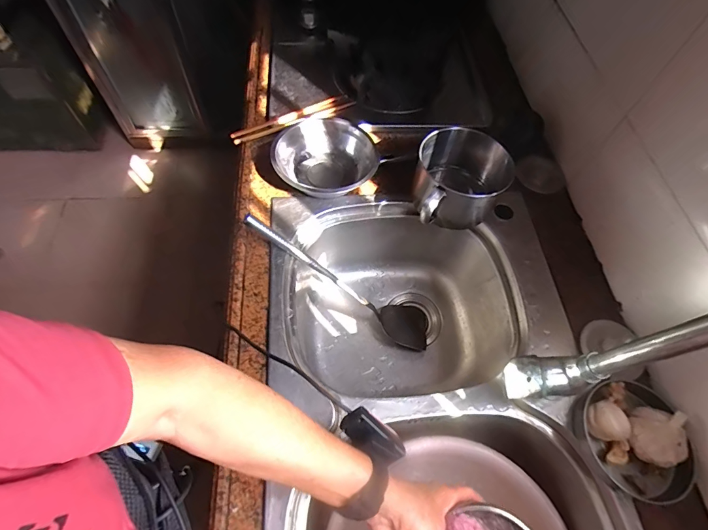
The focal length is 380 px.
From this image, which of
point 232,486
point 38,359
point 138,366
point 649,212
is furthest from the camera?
point 649,212

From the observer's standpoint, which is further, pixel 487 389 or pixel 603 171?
pixel 603 171

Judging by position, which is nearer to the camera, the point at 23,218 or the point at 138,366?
the point at 138,366

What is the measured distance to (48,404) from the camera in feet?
0.669

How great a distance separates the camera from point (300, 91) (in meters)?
0.716

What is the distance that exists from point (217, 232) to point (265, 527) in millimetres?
1436

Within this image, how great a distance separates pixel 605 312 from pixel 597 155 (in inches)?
9.40

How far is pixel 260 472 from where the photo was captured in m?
0.325

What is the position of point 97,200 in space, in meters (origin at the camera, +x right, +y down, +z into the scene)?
(-0.992, -0.249, 1.479)

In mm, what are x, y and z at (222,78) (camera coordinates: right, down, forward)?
(-463, -658, 1347)

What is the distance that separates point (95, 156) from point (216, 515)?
5.059 ft

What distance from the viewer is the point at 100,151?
149.2 cm

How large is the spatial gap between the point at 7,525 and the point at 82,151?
167.0 cm

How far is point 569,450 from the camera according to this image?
480 millimetres

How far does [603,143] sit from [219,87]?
1.268 m

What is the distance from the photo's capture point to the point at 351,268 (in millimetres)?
734

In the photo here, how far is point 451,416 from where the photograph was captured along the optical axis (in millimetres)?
492

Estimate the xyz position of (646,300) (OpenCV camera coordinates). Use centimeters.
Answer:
(38.7, 4.7, 50.5)

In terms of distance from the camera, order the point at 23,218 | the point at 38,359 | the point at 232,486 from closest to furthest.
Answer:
1. the point at 38,359
2. the point at 232,486
3. the point at 23,218

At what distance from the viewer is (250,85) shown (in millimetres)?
715

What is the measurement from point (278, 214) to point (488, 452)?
45.2 centimetres

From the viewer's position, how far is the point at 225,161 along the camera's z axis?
1.564 metres

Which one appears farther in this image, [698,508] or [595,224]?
[595,224]
